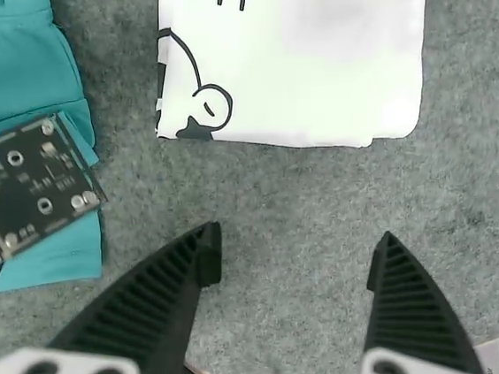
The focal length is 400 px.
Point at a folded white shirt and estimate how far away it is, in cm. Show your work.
Pixel: (310, 47)
Edges: (157, 52), (421, 52)
Apparent size = 421 - 157 = 264 px
Real size ≈ 15.8 cm
Depth = focal length × real size / apparent size = 400 × 15.8 / 264 = 23.9 cm
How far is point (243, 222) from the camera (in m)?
0.271
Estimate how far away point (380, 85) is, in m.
0.240
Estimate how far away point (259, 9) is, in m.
0.235
